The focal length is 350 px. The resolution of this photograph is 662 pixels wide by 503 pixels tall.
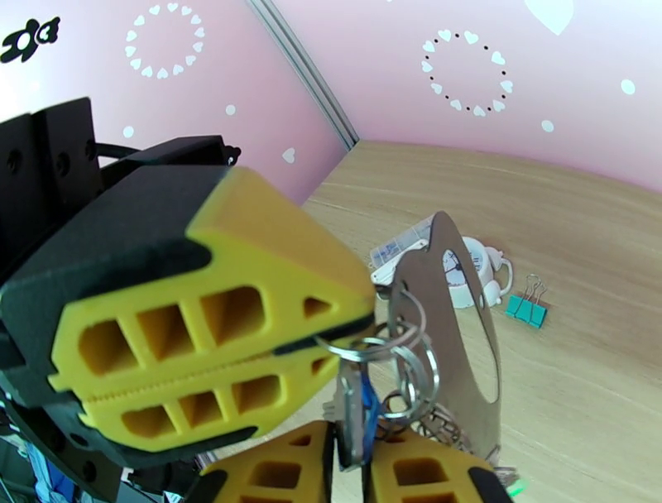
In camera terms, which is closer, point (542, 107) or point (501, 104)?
point (542, 107)

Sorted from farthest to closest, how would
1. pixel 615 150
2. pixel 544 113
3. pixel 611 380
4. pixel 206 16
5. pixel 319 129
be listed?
pixel 319 129, pixel 206 16, pixel 544 113, pixel 615 150, pixel 611 380

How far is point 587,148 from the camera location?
41.8 cm

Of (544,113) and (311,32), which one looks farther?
(311,32)

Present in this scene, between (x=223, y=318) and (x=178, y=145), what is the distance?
0.104 metres

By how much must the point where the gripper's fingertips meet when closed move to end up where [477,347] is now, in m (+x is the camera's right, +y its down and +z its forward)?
(0.159, 0.056, 0.298)

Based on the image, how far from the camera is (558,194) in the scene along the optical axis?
1.479ft

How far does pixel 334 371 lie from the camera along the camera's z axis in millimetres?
66

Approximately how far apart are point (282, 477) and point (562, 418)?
1.134 feet

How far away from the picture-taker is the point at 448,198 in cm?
56.2

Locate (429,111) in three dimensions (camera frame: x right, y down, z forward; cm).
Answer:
(16.6, -28.9, 61.6)

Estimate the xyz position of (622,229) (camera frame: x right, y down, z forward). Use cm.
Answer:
(39.0, -4.3, 35.9)

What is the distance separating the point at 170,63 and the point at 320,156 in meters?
0.439

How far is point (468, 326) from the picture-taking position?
16.19 inches

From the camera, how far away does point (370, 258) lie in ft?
1.854

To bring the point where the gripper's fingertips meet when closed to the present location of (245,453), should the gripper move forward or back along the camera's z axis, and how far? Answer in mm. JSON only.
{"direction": "back", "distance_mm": 21}

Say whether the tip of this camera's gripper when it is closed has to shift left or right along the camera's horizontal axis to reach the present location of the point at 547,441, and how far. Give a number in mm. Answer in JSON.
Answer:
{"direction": "right", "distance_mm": 212}

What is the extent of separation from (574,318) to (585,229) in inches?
5.55

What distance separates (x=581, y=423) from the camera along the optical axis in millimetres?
265

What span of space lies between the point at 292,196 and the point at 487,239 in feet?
1.614

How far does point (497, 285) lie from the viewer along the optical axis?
16.05 inches

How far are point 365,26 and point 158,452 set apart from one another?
2.207ft

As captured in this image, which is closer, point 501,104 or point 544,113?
point 544,113

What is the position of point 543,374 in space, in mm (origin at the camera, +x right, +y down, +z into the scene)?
(223, 127, 324)

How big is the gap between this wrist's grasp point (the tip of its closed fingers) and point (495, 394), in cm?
31.9

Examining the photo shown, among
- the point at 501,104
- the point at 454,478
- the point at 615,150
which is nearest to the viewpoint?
the point at 454,478

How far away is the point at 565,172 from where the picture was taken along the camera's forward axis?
1.529 feet
